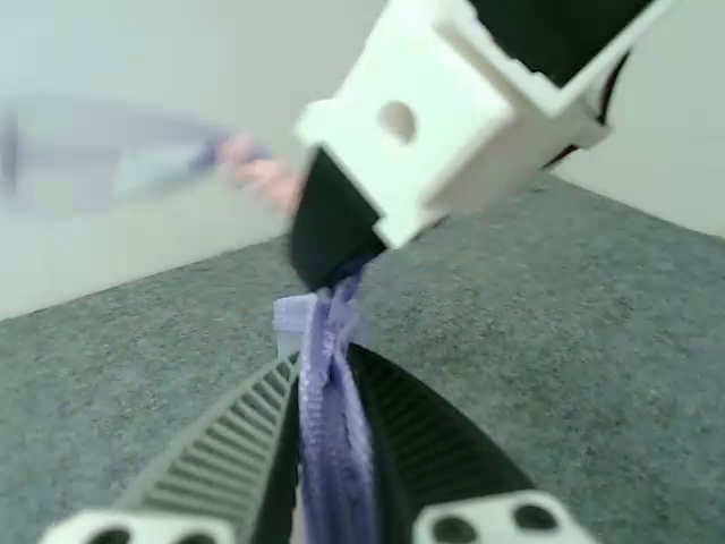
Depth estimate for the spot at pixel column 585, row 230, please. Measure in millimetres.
656

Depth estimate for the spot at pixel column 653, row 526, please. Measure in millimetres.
367

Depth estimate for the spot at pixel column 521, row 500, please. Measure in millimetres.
76

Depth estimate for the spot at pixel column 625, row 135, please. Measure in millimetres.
726

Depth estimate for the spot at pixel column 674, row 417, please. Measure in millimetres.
441

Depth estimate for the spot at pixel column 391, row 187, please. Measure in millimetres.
118

